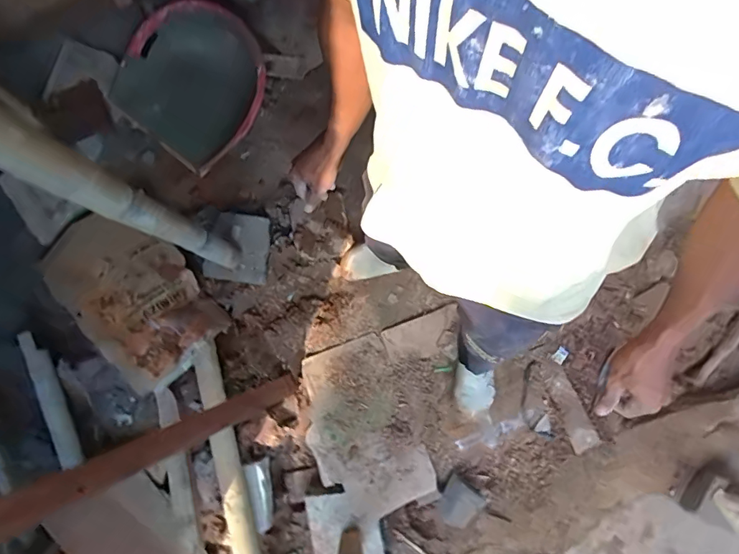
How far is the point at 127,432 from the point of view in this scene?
1292 mm

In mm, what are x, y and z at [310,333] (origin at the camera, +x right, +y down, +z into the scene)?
(-175, 171, 1376)

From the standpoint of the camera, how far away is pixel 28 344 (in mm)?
1241

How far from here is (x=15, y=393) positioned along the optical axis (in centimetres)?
127.3

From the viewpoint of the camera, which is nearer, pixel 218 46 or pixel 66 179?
pixel 66 179

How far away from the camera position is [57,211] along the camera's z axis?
1296 mm

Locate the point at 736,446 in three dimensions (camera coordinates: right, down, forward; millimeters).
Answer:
(1098, 509, 1401)

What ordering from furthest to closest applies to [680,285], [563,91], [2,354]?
[2,354] > [680,285] > [563,91]

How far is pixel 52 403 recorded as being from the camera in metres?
1.221

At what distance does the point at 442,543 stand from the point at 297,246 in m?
0.979

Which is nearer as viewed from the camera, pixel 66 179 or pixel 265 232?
pixel 66 179

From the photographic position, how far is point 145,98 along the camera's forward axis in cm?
132.5

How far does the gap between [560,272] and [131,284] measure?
111.9 centimetres

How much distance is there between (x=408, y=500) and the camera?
4.443ft

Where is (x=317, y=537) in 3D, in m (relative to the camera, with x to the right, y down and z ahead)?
(-0.146, 0.737, 1.300)

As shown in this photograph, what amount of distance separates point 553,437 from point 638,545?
36.4 cm

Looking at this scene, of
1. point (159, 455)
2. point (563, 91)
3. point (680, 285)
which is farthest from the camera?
point (159, 455)

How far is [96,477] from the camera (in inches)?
28.94

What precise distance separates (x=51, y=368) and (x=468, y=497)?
1.216 metres

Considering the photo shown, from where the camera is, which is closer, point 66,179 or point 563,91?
point 563,91

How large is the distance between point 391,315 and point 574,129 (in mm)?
1179

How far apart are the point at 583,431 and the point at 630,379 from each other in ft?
3.174

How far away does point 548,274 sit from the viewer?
539 mm
